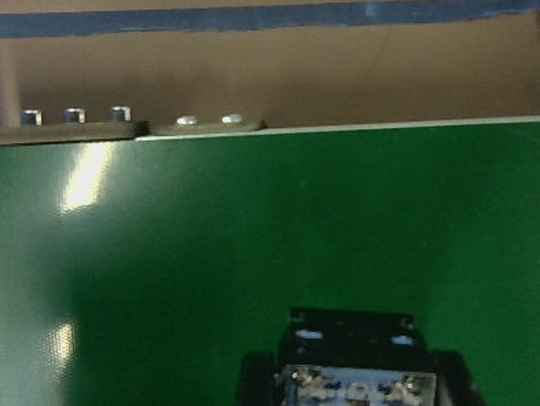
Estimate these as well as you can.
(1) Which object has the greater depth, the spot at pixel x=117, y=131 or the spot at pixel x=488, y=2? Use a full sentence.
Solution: Of the two, the spot at pixel x=117, y=131 and the spot at pixel x=488, y=2, the farther is the spot at pixel x=488, y=2.
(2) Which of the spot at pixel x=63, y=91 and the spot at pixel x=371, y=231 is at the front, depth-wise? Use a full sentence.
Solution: Between the spot at pixel x=63, y=91 and the spot at pixel x=371, y=231, the one that comes first in depth is the spot at pixel x=371, y=231.
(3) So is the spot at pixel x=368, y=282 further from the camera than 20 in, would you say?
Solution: no
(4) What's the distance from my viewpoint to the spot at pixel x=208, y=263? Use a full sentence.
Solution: The z-distance from the camera to the spot at pixel x=208, y=263 is 8.1 in.
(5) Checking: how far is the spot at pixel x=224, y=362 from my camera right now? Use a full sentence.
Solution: From the viewpoint of this photo, the spot at pixel x=224, y=362 is 8.3 in away.
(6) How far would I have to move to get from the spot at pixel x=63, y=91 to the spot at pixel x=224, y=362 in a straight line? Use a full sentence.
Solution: The spot at pixel x=63, y=91 and the spot at pixel x=224, y=362 sit about 5.3 in from each other.
